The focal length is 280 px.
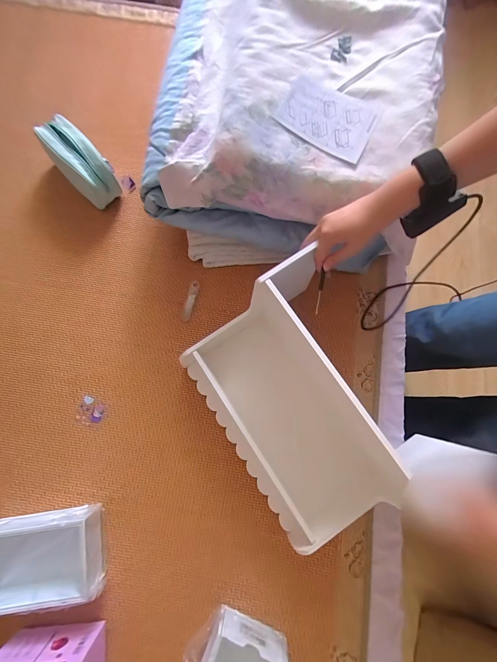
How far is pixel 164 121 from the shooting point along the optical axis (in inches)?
18.78

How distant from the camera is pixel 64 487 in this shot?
529mm

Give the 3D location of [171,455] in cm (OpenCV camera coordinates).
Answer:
(-14.8, 23.8, 54.5)

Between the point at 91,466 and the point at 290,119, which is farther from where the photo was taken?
the point at 91,466

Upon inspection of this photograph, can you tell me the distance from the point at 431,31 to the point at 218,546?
917 millimetres

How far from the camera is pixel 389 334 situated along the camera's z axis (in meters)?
0.572

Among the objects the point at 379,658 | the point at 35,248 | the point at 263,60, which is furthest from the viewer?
the point at 35,248

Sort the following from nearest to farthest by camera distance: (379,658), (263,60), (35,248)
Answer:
1. (263,60)
2. (379,658)
3. (35,248)

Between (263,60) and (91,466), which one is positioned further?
(91,466)

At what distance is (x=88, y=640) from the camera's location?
45.1 cm

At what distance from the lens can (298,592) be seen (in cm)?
49.3

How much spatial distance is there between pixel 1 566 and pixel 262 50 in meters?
0.896

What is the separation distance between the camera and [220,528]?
518 millimetres

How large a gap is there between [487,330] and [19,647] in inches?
36.96

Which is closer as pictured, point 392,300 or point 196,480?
point 196,480

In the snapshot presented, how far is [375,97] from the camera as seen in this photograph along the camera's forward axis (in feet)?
1.393

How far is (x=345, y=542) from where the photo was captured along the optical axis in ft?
1.655

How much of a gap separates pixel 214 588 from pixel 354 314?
1.869 feet

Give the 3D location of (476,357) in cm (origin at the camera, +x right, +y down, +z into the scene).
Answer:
(46.7, 5.5, 58.4)

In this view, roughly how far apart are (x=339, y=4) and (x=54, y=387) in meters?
0.826

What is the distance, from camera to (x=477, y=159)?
300 millimetres

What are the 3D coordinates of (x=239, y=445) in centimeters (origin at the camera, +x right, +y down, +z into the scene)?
(-1.6, 21.0, 52.1)

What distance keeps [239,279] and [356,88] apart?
0.364m
